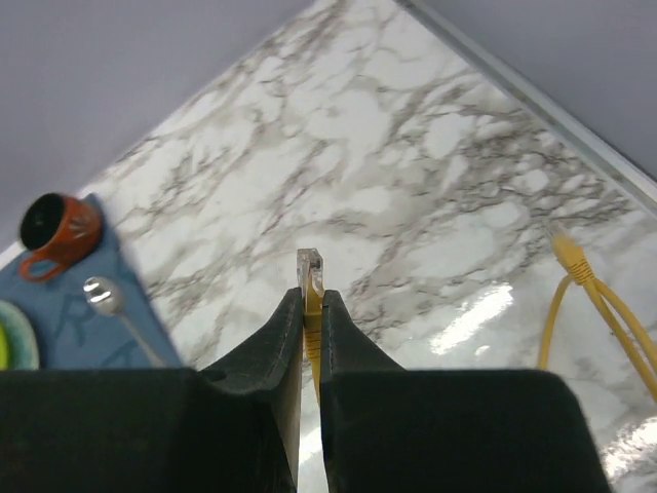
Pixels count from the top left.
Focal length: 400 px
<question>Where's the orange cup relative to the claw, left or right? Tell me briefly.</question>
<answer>The orange cup lies to the gripper's left.</answer>
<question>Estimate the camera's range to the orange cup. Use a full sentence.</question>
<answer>Looking through the camera, the orange cup is about 448 mm away.</answer>
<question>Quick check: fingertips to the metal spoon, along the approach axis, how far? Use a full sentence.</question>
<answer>The fingertips would draw even with the metal spoon after a forward move of 174 mm.</answer>
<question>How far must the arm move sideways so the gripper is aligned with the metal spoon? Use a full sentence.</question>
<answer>In the left-right direction, the metal spoon is displaced from the claw by 251 mm to the left.</answer>
